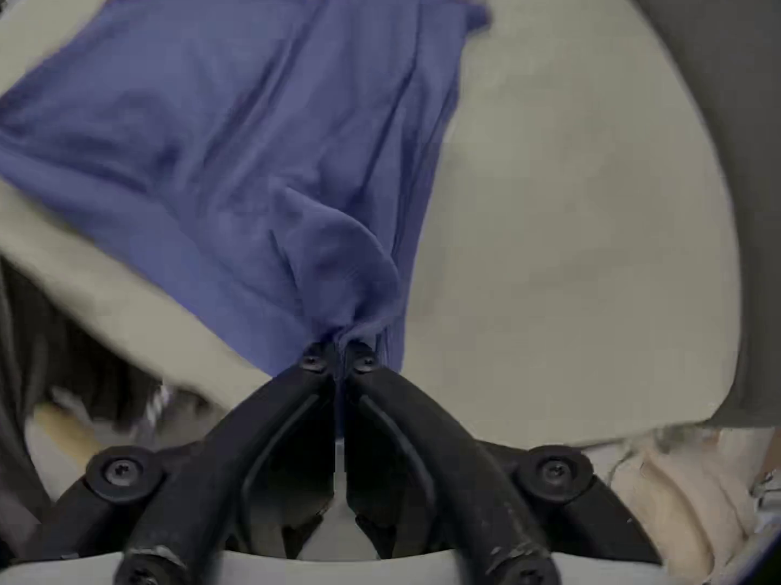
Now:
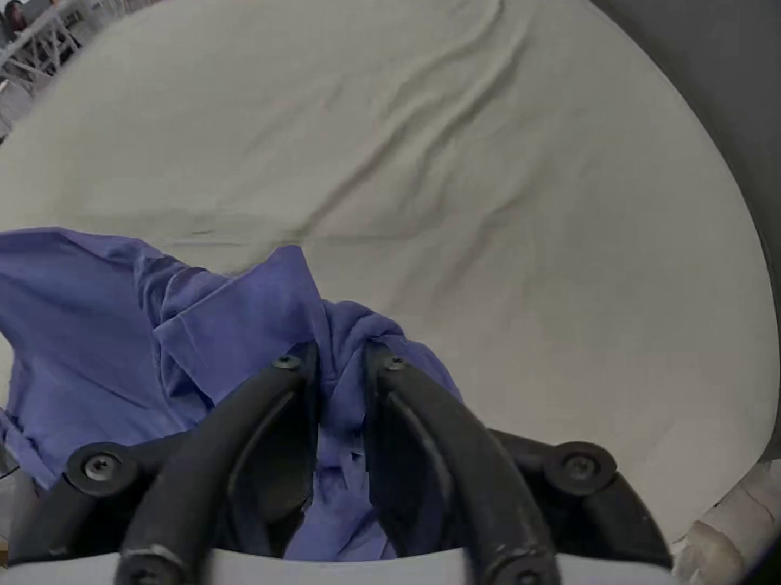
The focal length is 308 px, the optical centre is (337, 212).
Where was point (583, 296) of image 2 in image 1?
[553, 109]
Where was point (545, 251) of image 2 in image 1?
[524, 71]
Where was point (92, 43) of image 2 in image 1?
out of view
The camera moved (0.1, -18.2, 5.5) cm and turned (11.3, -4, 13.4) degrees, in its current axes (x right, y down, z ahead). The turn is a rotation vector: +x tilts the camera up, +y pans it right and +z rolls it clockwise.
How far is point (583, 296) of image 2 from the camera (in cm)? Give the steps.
Same point in image 1: (553, 109)
Lens distortion: too large to triangulate
Estimated depth ≈ 21.0 cm
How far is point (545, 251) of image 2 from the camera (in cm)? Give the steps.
Same point in image 1: (524, 71)
Lens distortion: too large to triangulate
Estimated depth ≈ 23.9 cm
